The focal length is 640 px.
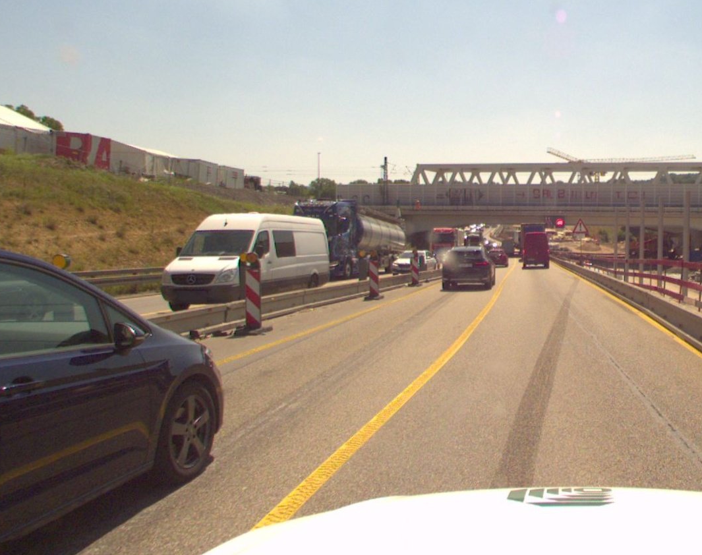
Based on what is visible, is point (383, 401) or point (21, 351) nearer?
point (21, 351)

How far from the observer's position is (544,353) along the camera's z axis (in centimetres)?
886

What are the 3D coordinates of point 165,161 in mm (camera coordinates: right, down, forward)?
(-17069, -11589, 72172)

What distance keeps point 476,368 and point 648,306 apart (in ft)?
23.9

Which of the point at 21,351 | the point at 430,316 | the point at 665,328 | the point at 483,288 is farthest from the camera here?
the point at 483,288

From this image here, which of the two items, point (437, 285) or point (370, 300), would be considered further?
point (437, 285)

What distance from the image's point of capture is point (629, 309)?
14.4 m

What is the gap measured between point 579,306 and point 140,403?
1306 cm

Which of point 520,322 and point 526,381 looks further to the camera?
point 520,322

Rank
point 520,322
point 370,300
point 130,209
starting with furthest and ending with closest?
point 130,209
point 370,300
point 520,322

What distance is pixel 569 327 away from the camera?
11.6 m

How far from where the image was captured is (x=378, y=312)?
1611 centimetres

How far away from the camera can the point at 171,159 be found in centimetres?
7338

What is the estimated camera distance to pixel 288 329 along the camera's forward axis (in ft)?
44.0

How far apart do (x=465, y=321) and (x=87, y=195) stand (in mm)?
29051

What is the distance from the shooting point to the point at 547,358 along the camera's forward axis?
27.6 ft

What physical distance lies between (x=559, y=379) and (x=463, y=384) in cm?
110

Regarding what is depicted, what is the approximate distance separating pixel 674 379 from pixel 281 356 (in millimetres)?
5663

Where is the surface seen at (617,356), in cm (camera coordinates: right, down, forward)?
(367, 112, 834)

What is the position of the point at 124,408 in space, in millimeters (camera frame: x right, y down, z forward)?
(-1187, 725, 4245)

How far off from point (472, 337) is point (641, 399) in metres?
5.07

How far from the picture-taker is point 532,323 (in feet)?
40.8

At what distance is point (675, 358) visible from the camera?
7845 millimetres
